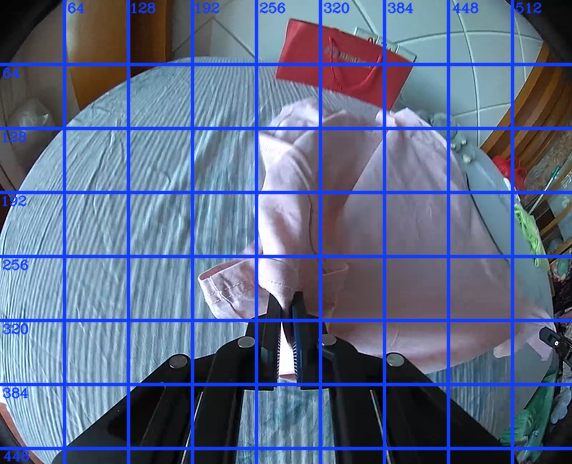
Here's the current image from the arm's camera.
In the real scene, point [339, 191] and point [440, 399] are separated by 8 inches, point to point.
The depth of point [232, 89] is 12 inches.
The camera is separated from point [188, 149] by 8 inches.
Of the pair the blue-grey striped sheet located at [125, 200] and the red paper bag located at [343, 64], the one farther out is the red paper bag.
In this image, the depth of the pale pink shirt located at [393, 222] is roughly 8 inches.
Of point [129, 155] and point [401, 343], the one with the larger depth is point [129, 155].
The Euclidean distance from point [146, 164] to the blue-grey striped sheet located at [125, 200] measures 2 inches.
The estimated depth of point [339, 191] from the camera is 8 inches.
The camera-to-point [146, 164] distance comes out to 7 inches.
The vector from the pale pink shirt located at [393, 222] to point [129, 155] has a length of 12 inches.
